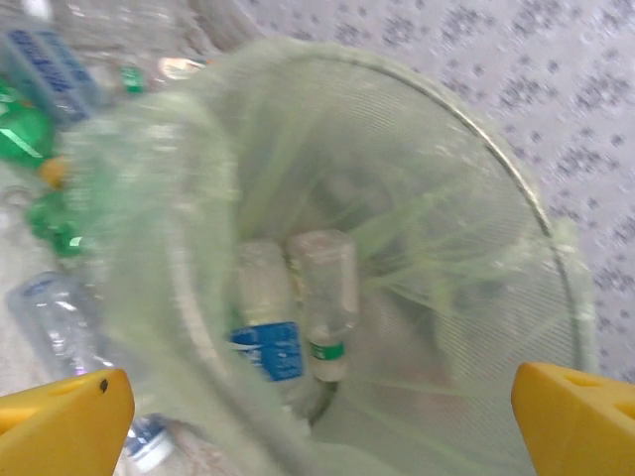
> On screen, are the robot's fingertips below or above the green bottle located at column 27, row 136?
below
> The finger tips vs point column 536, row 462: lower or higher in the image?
higher
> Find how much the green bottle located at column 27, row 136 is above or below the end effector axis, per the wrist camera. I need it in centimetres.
0.6 cm up
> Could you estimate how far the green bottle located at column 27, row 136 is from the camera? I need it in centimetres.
35.6 cm
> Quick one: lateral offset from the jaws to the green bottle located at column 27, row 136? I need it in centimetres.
27.0 cm left
